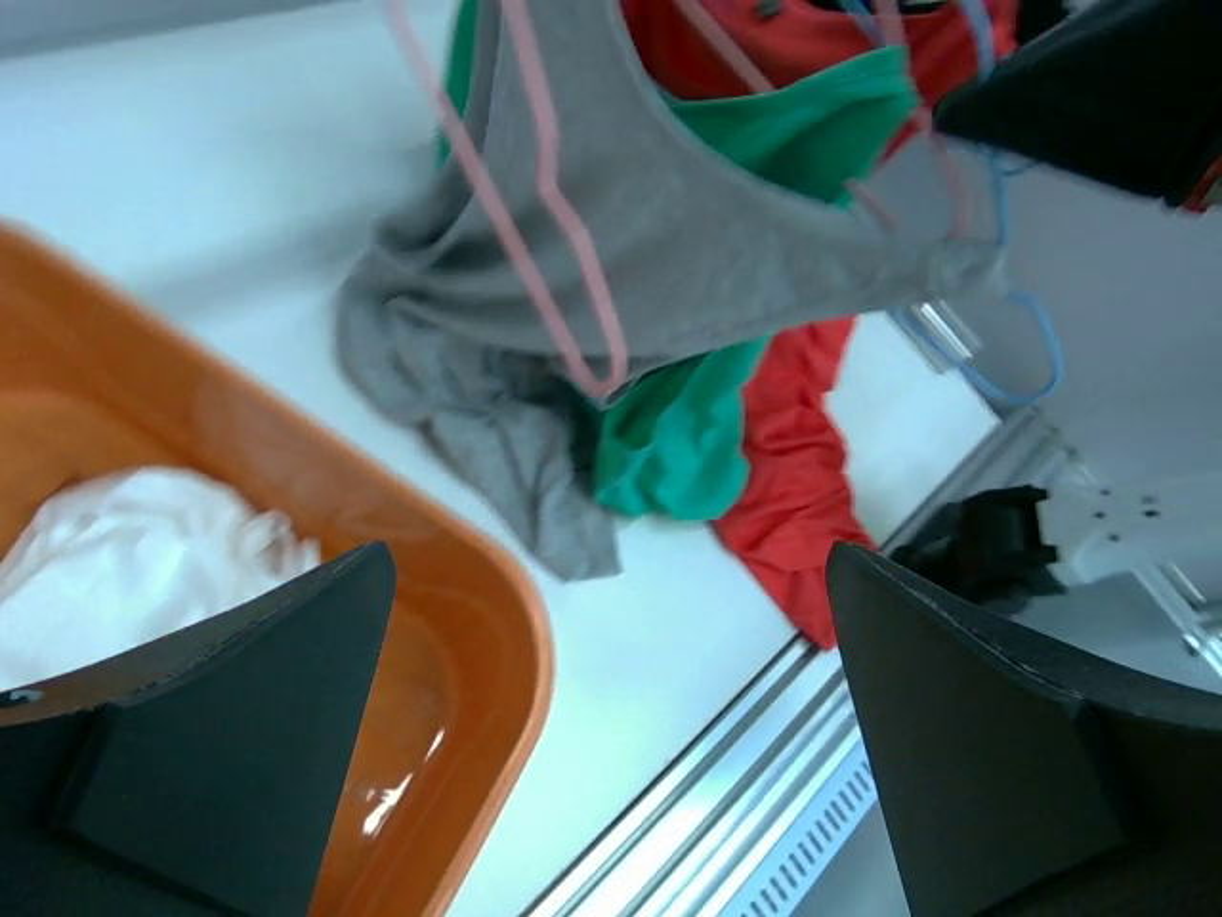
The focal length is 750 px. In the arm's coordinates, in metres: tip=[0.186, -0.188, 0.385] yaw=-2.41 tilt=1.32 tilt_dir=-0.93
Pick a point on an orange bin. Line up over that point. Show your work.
Orange bin: at (104, 390)
Where the gripper would land: (412, 723)
Error right in the picture ≈ -0.199 m
Error up in the picture ≈ 0.175 m
Picture right, in the arm's axes = (cos(yaw), sin(yaw)) = (cos(-2.41), sin(-2.41)) = (-0.744, -0.668)
Picture up, in the arm's axes = (-sin(yaw), cos(yaw)) = (0.668, -0.744)
Move = error right · picture right + error up · picture up = -0.199 · (-0.744, -0.668) + 0.175 · (0.668, -0.744) = (0.265, 0.003) m
New position = tip + move = (0.186, -0.188) + (0.265, 0.003) = (0.451, -0.185) m
Length of the move = √(0.265² + 0.003²) = 0.265 m
Lined up before the move (within 0.02 m)? 0.265 ≥ 0.02, so no
